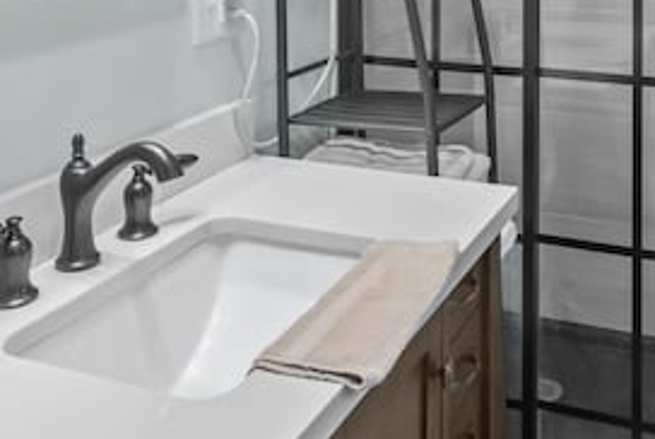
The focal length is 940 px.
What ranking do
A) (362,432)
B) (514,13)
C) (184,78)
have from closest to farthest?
(362,432) < (184,78) < (514,13)

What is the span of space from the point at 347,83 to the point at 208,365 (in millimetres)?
908

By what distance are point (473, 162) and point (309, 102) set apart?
0.40 metres

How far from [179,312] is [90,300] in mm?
171

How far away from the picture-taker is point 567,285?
201 centimetres

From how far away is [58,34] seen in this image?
1.37m

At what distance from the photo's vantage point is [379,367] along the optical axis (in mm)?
1018

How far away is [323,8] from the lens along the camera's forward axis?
2.07 m

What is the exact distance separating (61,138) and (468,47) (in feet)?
3.12

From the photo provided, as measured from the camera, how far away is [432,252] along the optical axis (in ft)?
4.25

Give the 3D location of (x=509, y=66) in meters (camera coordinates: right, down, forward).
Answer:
(0.39, -0.32, 1.96)

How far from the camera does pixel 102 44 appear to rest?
57.2 inches

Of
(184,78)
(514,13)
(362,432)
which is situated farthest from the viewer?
(514,13)

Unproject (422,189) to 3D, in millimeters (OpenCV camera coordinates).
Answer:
(162, -51, 1602)

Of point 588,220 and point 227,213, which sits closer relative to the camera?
point 227,213

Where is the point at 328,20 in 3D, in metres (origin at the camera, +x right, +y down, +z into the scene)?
(0.00, -0.44, 2.09)

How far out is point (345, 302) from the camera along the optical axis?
3.80 feet

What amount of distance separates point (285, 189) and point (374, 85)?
0.60m

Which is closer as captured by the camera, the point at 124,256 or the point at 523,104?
the point at 124,256

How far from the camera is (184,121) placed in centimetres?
166

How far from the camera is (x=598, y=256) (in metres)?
1.97

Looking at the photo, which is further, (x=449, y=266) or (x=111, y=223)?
(x=111, y=223)

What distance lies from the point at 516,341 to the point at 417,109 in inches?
22.1
